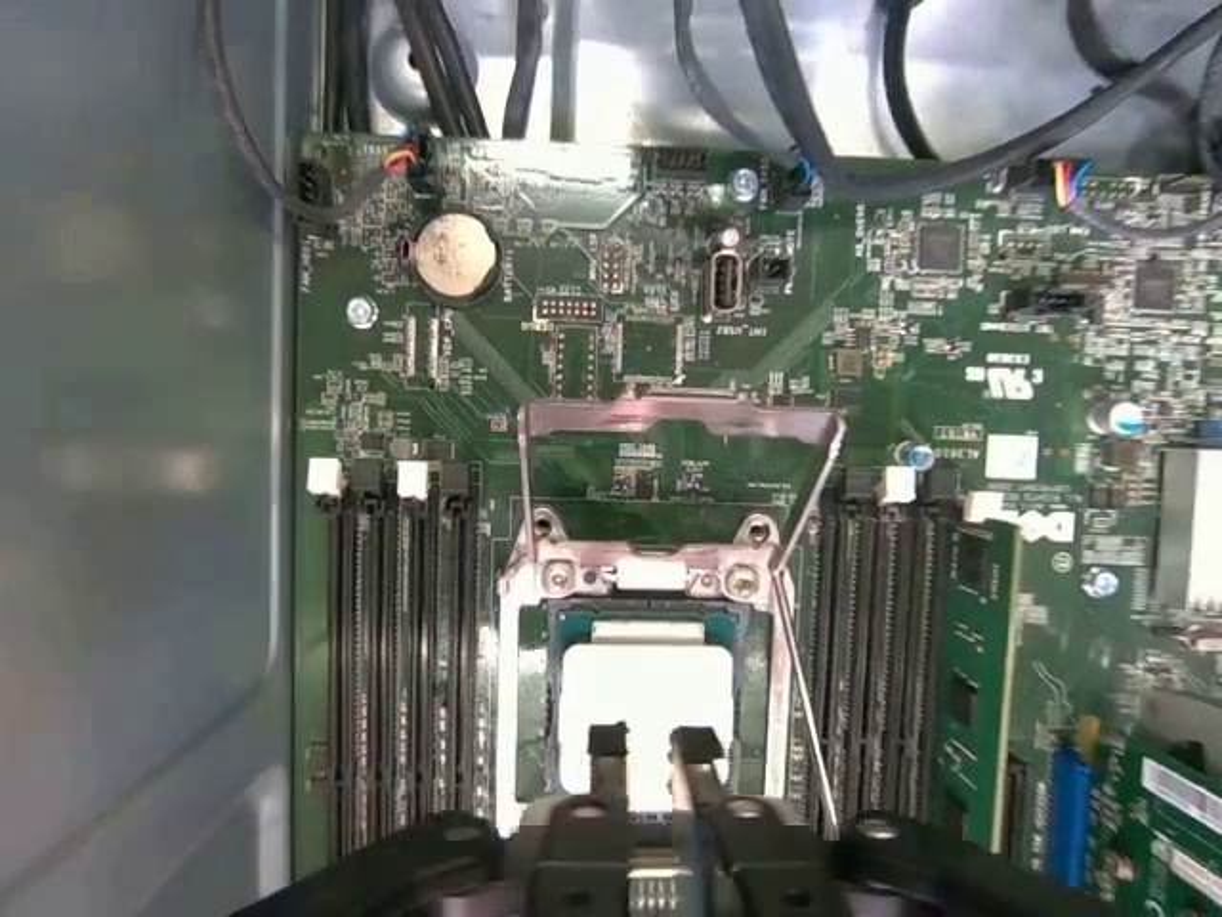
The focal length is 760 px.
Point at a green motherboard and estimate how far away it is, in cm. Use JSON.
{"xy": [579, 352], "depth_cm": 19.3}
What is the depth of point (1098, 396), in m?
0.198
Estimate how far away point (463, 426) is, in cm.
19.3
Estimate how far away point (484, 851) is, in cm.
9.8
